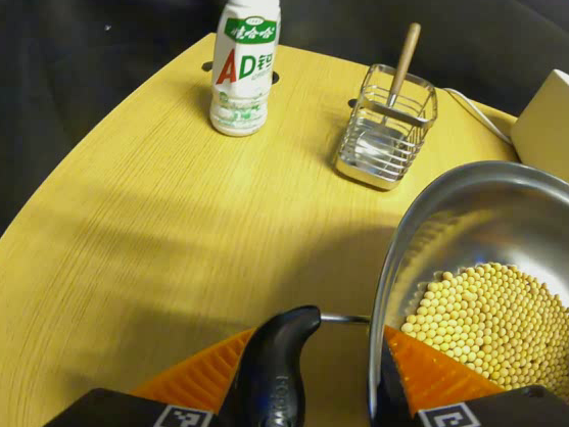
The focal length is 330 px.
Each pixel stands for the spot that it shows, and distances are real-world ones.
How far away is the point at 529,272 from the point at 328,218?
0.616ft

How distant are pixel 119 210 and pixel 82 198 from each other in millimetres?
42

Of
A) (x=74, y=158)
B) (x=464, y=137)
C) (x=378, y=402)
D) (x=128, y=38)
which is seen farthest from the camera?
(x=128, y=38)

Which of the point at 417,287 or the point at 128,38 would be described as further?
the point at 128,38

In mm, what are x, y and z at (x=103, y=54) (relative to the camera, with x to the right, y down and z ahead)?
(-416, -378, 569)

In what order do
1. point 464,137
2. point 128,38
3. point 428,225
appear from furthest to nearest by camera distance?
point 128,38 > point 464,137 > point 428,225

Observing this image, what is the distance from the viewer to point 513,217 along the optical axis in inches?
7.97

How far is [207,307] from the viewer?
225 millimetres

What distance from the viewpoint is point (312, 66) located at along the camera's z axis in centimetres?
49.3

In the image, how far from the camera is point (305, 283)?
0.253m

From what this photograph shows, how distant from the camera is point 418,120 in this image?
0.825 feet

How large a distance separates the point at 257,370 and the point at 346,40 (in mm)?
669

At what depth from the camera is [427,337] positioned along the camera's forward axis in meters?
0.174

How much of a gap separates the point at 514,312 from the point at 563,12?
711mm

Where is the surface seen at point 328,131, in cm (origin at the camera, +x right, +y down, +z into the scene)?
(5.1, -11.1, 38.3)

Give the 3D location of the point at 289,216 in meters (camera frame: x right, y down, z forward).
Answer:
(0.004, 0.003, 0.292)

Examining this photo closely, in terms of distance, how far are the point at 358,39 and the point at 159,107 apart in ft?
1.460

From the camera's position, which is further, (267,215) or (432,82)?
(432,82)

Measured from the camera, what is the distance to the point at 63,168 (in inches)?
10.68

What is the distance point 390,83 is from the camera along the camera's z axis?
0.323 m

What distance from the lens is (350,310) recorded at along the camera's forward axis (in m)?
0.243

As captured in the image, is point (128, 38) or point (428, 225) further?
point (128, 38)

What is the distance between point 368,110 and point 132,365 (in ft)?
0.958
